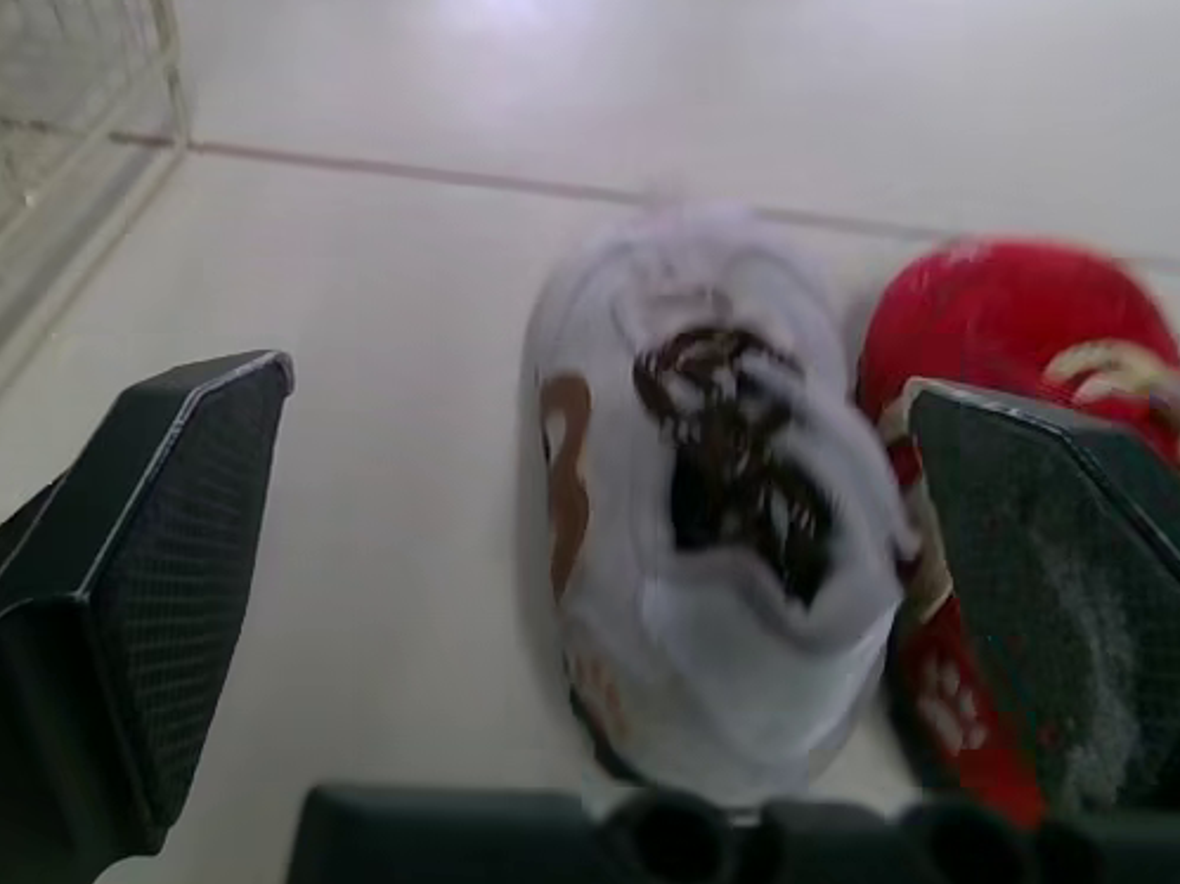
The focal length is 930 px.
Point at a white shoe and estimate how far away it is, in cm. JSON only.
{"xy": [724, 499], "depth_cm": 15.1}
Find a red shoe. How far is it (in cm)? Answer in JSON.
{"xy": [1018, 317], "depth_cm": 21.0}
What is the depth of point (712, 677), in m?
0.142
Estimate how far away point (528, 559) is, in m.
0.181
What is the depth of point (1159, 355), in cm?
20.3
